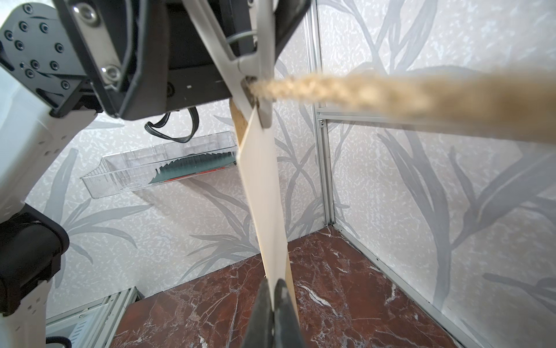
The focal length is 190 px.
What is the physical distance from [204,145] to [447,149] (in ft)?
1.855

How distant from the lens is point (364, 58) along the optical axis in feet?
1.476

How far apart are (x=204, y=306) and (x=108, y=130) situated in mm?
511

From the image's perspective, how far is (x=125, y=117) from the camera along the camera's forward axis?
0.098 meters

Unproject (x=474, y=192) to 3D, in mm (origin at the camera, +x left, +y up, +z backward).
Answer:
(-330, -26, -317)

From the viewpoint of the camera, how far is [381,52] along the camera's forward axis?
40.6 cm

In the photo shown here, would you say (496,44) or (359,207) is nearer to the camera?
(496,44)

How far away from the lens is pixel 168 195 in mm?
608

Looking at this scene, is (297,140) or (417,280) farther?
(297,140)

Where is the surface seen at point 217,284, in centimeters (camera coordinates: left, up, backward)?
(16.4, -30.8, -59.0)

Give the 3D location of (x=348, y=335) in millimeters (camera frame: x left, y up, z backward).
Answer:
(-160, -309, -404)

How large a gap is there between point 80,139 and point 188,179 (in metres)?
0.278

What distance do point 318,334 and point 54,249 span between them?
48.0cm

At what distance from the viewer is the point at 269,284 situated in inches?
3.30

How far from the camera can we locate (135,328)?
1.690ft

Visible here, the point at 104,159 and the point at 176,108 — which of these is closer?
the point at 176,108

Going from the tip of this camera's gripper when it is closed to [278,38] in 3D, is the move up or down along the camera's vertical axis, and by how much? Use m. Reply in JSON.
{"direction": "up", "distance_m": 0.107}

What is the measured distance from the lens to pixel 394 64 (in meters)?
0.387

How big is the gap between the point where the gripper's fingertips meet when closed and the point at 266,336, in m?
0.033

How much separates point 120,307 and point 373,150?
834 mm

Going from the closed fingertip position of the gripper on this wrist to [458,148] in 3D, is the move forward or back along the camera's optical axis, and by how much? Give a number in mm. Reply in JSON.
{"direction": "forward", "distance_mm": 227}

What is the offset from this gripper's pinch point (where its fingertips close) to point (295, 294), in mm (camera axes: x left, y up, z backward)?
(-63, -240, -416)

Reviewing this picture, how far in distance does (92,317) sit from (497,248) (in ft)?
3.143

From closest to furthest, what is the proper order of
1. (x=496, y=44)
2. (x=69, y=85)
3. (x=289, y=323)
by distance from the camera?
(x=289, y=323) < (x=69, y=85) < (x=496, y=44)

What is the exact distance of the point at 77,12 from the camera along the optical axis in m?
0.077

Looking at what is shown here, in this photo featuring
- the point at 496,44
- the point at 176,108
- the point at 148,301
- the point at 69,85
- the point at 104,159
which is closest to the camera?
the point at 176,108

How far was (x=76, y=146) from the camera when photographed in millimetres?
510
